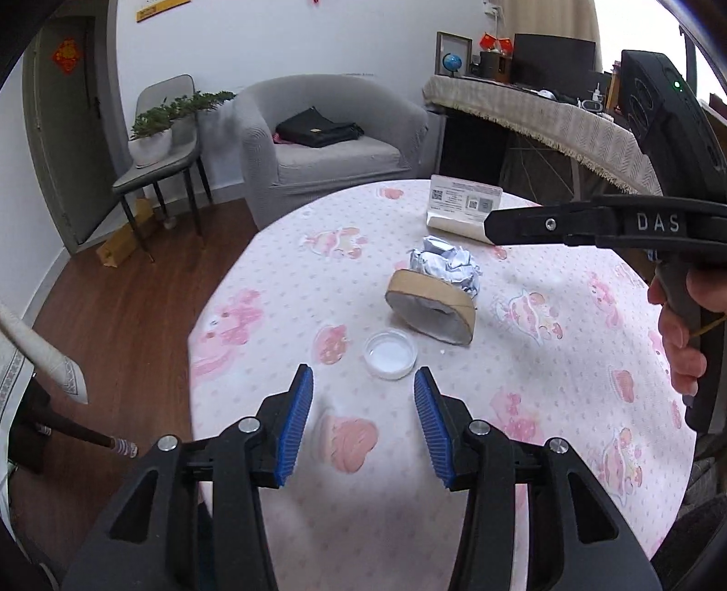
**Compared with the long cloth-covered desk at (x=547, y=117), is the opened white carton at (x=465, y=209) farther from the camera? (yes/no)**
no

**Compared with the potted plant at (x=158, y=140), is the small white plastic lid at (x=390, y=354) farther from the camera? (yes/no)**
no

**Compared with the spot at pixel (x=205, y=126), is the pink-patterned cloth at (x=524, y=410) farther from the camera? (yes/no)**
no

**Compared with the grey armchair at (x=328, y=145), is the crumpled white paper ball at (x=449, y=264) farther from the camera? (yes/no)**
no

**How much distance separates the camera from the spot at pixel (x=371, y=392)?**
Its depth is about 15.0 cm.

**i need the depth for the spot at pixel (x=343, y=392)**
Approximately 14.9 cm.

